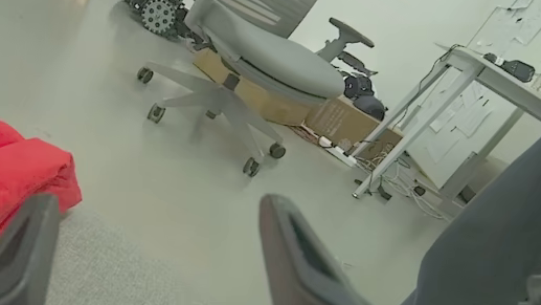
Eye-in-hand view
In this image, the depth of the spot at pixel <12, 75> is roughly 1.5 meters.
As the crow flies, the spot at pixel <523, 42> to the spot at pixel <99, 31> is 2.3 meters.
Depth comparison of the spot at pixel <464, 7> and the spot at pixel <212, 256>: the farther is the spot at pixel <464, 7>.
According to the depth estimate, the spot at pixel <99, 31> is 2.4 meters from the camera.
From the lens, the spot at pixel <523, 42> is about 3.2 meters away.
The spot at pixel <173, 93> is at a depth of 2.2 meters.
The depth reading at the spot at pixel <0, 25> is 1.8 meters.
